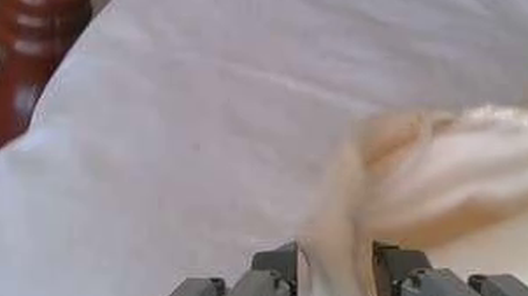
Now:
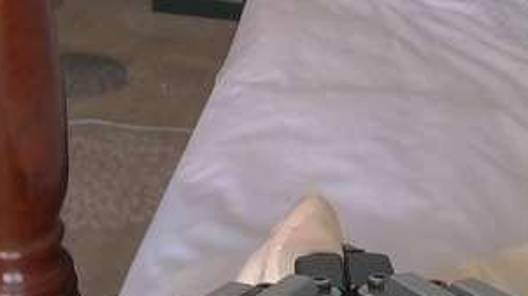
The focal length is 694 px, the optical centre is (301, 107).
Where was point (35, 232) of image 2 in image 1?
out of view
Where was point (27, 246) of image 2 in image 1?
out of view
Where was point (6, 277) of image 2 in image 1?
out of view
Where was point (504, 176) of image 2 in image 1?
out of view
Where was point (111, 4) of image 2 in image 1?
out of view
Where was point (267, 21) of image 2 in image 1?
out of view
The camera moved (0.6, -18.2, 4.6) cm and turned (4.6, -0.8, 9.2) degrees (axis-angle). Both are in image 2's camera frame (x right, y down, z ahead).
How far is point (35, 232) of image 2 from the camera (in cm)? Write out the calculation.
Match in image 1: out of view, so can't triangulate
Depth by eye ≈ 61.4 cm
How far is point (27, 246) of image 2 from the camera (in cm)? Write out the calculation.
Match in image 1: out of view, so can't triangulate
Depth by eye ≈ 61.6 cm
